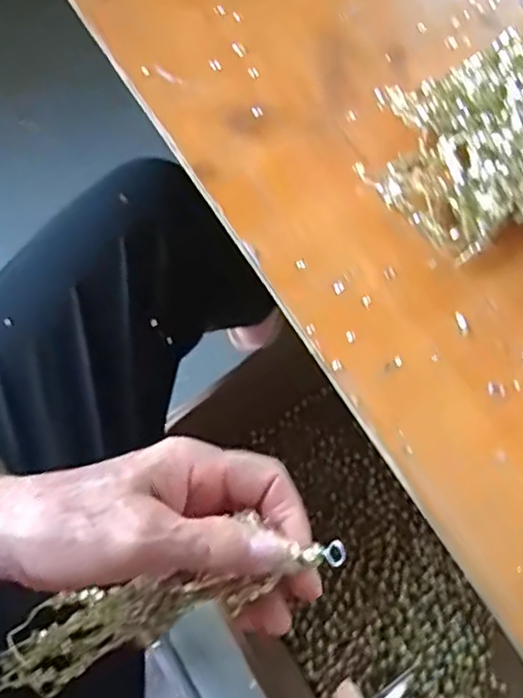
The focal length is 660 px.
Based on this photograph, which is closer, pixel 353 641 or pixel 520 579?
pixel 520 579

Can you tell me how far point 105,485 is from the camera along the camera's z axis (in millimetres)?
285

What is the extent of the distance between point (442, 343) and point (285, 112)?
6.70 inches

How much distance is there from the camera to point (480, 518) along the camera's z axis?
319 millimetres

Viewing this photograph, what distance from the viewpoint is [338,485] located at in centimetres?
89.3

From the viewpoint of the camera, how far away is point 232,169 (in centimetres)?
38.1

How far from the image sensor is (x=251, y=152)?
383mm

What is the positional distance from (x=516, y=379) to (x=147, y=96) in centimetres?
27.2

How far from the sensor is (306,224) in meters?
0.369

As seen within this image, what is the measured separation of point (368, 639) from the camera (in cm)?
83.6

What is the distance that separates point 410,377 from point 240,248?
0.116 metres

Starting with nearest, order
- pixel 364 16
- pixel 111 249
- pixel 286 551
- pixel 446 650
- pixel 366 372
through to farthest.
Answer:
pixel 286 551 → pixel 366 372 → pixel 364 16 → pixel 111 249 → pixel 446 650

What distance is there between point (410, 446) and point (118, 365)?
0.241 metres

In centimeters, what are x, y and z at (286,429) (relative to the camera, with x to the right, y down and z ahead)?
(3.6, 10.5, 91.9)

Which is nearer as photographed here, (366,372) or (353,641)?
(366,372)

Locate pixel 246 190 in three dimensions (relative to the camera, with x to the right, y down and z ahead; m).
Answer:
(-0.008, -0.093, 0.377)

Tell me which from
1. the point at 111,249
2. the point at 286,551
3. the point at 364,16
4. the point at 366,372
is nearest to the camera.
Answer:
the point at 286,551

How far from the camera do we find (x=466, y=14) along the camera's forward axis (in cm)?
40.7

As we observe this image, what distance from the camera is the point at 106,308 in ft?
1.580

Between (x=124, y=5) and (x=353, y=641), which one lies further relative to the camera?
(x=353, y=641)

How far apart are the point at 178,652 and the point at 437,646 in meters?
0.313

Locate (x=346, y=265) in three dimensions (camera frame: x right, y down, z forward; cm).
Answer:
(4.8, -4.7, 36.0)

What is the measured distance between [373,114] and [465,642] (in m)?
0.693
